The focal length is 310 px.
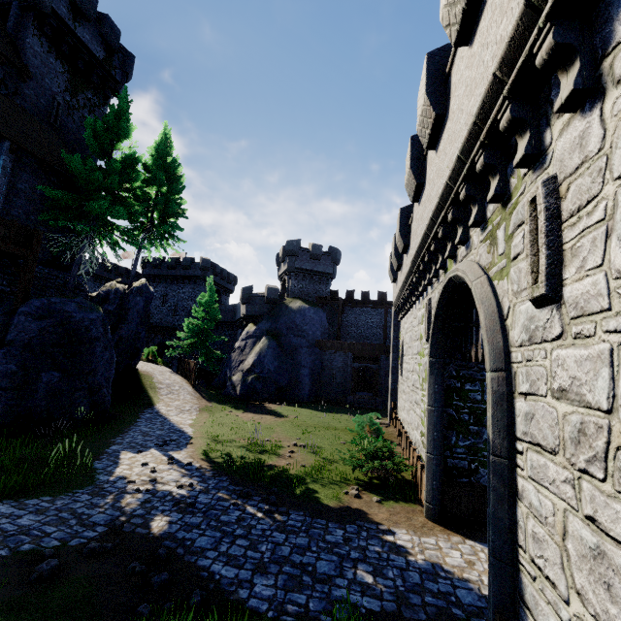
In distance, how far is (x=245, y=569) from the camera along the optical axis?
247 inches

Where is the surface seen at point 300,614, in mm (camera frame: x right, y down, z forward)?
(-173, 5166, 5273)

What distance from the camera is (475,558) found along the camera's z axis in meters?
7.23

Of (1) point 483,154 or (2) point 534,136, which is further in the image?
(1) point 483,154

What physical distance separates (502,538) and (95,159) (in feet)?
104

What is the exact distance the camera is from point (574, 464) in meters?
3.08

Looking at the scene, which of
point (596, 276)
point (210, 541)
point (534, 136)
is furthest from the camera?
point (210, 541)

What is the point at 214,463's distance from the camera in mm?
11914

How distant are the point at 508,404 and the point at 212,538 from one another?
7.02 meters

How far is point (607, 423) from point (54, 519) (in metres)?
10.3

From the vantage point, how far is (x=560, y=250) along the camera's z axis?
347cm

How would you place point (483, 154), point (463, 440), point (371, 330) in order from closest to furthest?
point (483, 154)
point (463, 440)
point (371, 330)

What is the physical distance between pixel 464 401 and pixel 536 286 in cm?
661

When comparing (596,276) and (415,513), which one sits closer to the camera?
(596,276)

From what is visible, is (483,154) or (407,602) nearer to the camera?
(483,154)

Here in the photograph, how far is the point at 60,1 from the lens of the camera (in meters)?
20.5

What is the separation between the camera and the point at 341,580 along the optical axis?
6.16m

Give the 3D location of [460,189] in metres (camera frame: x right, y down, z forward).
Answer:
(3.07, -2.47, 6.35)

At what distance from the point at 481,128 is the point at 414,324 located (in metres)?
10.6

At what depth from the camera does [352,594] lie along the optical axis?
5824mm

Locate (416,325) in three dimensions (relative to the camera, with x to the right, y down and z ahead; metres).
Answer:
(4.85, 0.69, 14.17)

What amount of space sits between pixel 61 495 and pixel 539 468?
437 inches

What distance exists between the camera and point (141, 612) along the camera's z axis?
4910 mm
